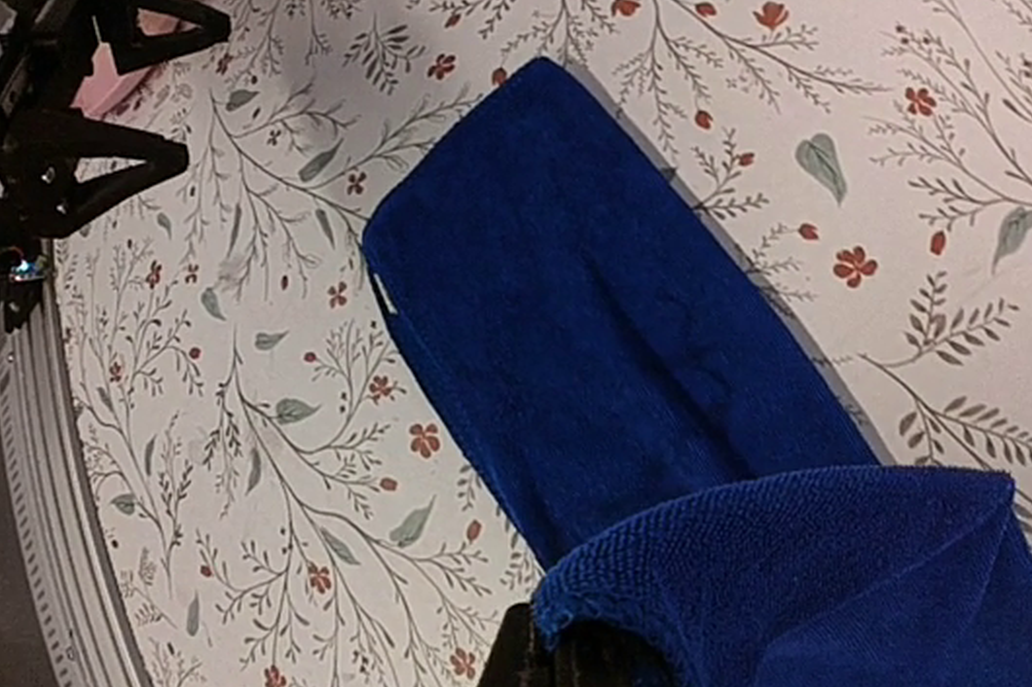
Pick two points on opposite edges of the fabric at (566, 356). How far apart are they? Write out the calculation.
True size: about 13.9 cm
Edge pixels: (454, 435), (721, 249)
Size in the image = sqrt((721 - 454)^2 + (435 - 249)^2) = 325 px
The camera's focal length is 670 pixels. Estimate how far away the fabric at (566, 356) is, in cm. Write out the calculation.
Distance from the camera = focal length * true size / size in the image = 670 * 13.9 / 325 = 28.7 cm
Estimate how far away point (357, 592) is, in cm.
29.0
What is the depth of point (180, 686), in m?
0.320
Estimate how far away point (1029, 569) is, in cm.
17.6
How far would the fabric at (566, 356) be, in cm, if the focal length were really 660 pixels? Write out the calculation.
Distance from the camera = focal length * true size / size in the image = 660 * 13.9 / 325 = 28.2 cm
